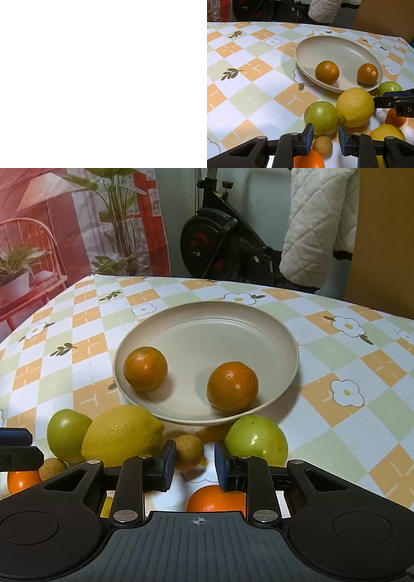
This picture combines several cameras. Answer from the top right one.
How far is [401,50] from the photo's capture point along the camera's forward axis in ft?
1.620

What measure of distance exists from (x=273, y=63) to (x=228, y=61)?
4.08 inches

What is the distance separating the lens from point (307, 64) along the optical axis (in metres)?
0.314

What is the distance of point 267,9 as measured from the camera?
1107mm

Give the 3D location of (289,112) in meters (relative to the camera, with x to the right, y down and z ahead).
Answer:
(-0.033, 0.044, 0.233)

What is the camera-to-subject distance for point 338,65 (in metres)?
0.335

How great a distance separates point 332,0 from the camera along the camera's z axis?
746mm

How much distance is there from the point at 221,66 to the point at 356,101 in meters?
0.274

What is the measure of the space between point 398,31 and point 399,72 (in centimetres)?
40.0

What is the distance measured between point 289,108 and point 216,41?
296mm

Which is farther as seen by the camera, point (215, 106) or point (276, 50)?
point (276, 50)

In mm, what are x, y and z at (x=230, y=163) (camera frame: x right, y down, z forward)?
(-41, 39, 61)

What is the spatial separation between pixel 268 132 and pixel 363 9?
68.3cm

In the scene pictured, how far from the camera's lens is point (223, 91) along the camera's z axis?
237 millimetres

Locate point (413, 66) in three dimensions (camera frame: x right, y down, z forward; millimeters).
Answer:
(347, -65, 422)

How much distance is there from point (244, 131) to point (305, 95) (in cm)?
11.9

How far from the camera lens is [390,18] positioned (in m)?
0.605

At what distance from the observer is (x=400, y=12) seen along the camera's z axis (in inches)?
22.37

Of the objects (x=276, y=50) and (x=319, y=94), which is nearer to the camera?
(x=319, y=94)

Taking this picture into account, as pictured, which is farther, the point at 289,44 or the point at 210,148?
the point at 289,44

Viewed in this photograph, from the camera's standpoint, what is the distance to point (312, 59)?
1.084ft

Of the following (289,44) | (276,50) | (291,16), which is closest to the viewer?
(276,50)

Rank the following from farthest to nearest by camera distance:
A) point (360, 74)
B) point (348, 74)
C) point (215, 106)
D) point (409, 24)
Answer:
1. point (409, 24)
2. point (348, 74)
3. point (360, 74)
4. point (215, 106)
